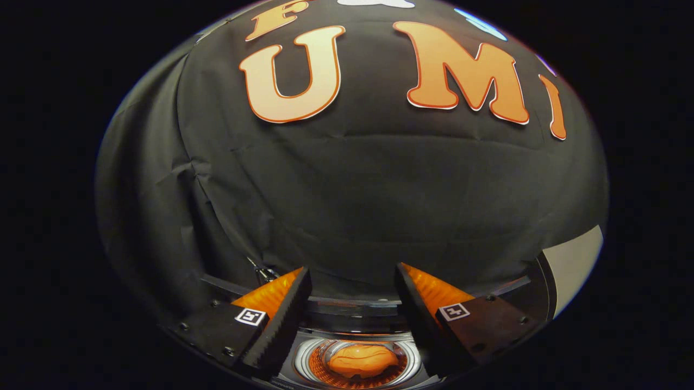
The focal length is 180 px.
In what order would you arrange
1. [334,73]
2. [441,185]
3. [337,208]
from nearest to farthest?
[334,73] < [441,185] < [337,208]

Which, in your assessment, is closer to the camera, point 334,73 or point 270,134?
point 334,73

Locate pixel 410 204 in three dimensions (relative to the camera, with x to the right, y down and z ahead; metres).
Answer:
(0.170, 0.029, 0.448)

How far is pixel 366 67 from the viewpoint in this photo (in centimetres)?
27.2

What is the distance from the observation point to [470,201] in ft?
1.331

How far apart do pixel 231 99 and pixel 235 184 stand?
339 mm

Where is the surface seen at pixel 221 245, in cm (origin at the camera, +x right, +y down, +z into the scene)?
(-56.1, 25.5, 59.4)

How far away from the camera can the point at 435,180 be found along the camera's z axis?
0.399 m

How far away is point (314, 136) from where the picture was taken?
0.392m

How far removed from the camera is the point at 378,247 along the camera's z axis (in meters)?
0.555

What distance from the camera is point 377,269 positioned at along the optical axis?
0.615 metres

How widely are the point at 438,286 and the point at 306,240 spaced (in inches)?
22.18

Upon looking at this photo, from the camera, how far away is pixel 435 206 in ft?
1.428

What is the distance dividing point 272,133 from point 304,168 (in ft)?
0.466

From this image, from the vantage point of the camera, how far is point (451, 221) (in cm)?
45.0

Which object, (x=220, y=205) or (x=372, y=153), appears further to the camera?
(x=220, y=205)

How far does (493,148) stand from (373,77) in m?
0.357

